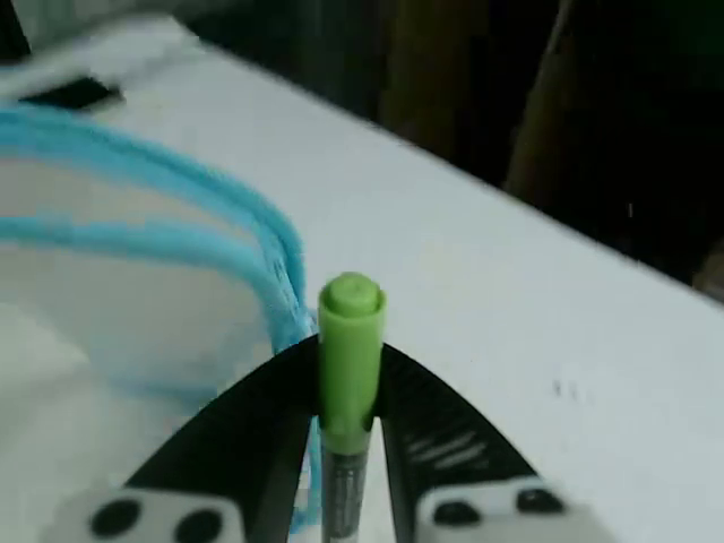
From the viewpoint of this photo, the spot at pixel (66, 300) is 14.2 inches away.
Relative to the camera, the spot at pixel (41, 363) sits at a depth of 12.9 inches.
In this photo, of the spot at pixel (516, 313) and the spot at pixel (446, 466), the one closer to the camera is the spot at pixel (446, 466).
